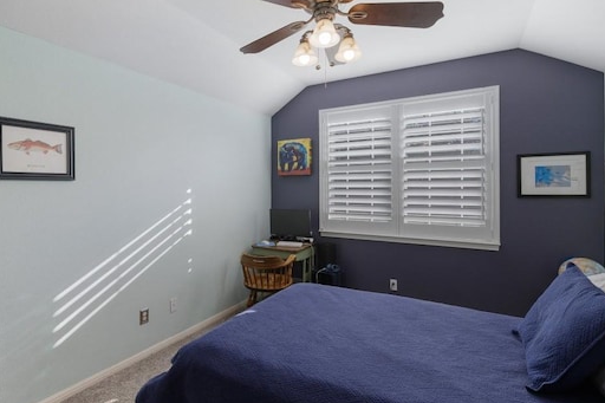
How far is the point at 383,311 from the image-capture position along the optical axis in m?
2.02

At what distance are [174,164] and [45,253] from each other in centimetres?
123

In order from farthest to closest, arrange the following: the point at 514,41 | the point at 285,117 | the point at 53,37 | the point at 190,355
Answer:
the point at 285,117, the point at 514,41, the point at 53,37, the point at 190,355

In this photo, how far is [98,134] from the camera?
237cm

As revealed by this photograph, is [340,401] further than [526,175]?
No

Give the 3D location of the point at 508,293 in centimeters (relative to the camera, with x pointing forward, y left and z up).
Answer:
(328, -190, -85)

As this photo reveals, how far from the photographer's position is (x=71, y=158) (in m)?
2.19

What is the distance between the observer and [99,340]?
2.42 m

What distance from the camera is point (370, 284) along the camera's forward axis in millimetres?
3813

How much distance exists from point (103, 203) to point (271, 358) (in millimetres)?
1773

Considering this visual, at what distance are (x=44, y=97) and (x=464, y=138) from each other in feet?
11.5

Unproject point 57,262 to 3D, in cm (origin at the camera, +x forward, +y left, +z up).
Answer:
(214, 163, -41)

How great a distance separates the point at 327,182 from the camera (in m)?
4.03

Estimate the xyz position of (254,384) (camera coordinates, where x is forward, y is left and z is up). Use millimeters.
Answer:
(1358, 196, -735)

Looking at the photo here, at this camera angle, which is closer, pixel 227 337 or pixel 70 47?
pixel 227 337

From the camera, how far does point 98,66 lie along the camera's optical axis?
2356 millimetres

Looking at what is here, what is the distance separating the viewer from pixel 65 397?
219 centimetres

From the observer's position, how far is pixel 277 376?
136 cm

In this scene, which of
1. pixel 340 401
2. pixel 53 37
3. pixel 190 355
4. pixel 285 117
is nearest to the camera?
pixel 340 401

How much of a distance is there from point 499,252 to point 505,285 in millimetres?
309

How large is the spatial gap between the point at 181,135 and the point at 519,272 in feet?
11.0

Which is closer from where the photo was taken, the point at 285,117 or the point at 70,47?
the point at 70,47

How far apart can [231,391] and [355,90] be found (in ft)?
10.9
